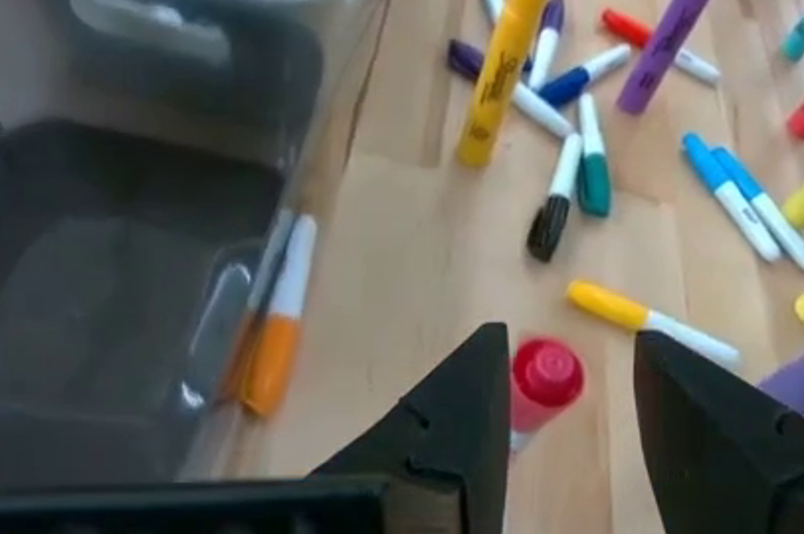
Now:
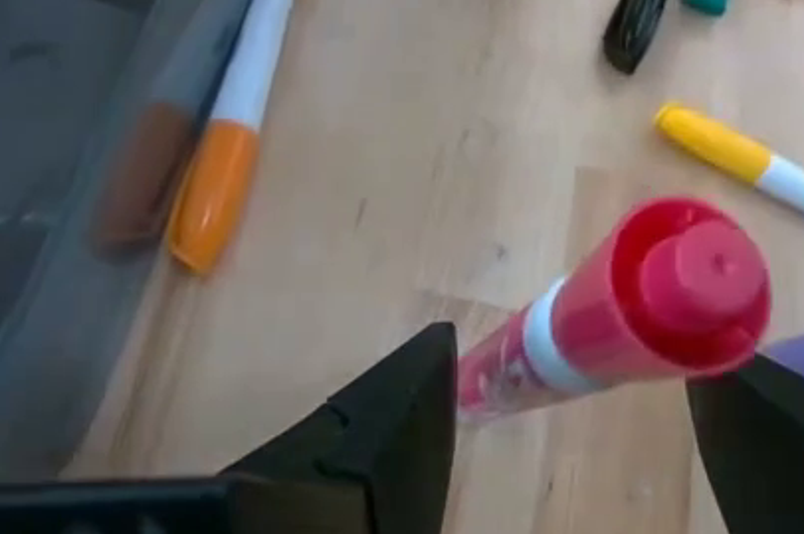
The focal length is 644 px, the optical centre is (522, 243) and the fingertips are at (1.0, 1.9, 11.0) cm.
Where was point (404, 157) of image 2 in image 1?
[396, 332]
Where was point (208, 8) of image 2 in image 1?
[272, 242]
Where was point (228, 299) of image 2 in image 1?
[280, 436]
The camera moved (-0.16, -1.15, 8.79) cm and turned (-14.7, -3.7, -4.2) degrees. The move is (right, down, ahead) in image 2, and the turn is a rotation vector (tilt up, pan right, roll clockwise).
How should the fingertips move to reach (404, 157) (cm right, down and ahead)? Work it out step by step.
Same point in image 1: (396, 332)
Lens distortion: small
Corrected for the turn = (396, 332) rotated by (14.7, 3.7, 4.2) degrees = (439, 158)
Parallax in x = 439 − 404 = 35 px
Pixels from centre = 439 − 522 = -83 px
Depth = (focal length × move right − pixels from centre × move ahead) ÷ parallax = (644 × (-0.16) − (-83) × 8.79) ÷ 35 = (-103.04 − (-729.57)) ÷ 35 = 626.53 ÷ 35 = 17.9 cm
Right of the camera = (x − centre x) × depth ÷ focal length = (404 − 522) × 17.9 ÷ 644 = -3.3 cm
Down from the camera = (y − centre y) × depth ÷ focal length = (157 − 243) × 17.9 ÷ 644 = -2.4 cm
From the fingertips = (right, down, depth) − fingertips = (-3.3, -2.4, 17.9) − (1.0, 1.9, 11.0) = (-4.3, -4.3, 6.9) cm
Between the fingers? no
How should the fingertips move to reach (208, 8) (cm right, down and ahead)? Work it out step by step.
Same point in image 1: (272, 242)
Lens distortion: small
Corrected for the turn = (272, 242) rotated by (14.7, 3.7, 4.2) degrees = (317, 58)
Parallax in x = 317 − 208 = 109 px
Pixels from centre = 317 − 522 = -205 px
Depth = (focal length × move right − pixels from centre × move ahead) ÷ parallax = (644 × (-0.16) − (-205) × 8.79) ÷ 109 = (-103.04 − (-1801.95)) ÷ 109 = 1698.91 ÷ 109 = 15.6 cm
Right of the camera = (x − centre x) × depth ÷ focal length = (208 − 522) × 15.6 ÷ 644 = -7.6 cm
Down from the camera = (y − centre y) × depth ÷ focal length = (8 − 243) × 15.6 ÷ 644 = -5.7 cm
From the fingertips = (right, down, depth) − fingertips = (-7.6, -5.7, 15.6) − (1.0, 1.9, 11.0) = (-8.6, -7.6, 4.6) cm
Between the fingers? no
